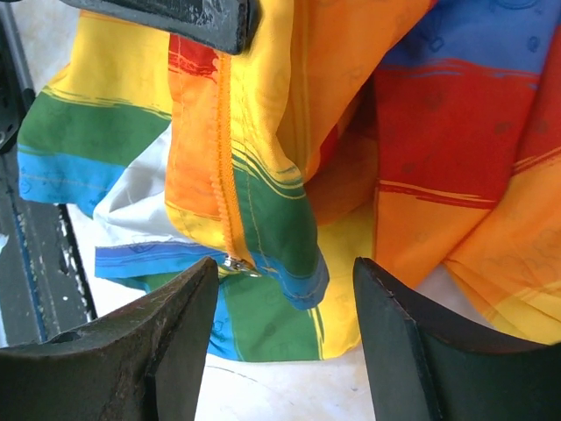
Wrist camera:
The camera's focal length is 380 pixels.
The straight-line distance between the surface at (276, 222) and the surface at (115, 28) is 9.5 in.
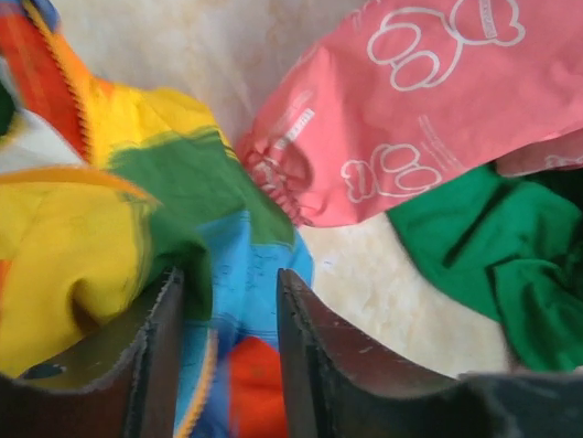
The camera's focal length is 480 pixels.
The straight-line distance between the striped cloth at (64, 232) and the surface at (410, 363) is 3.3 in.
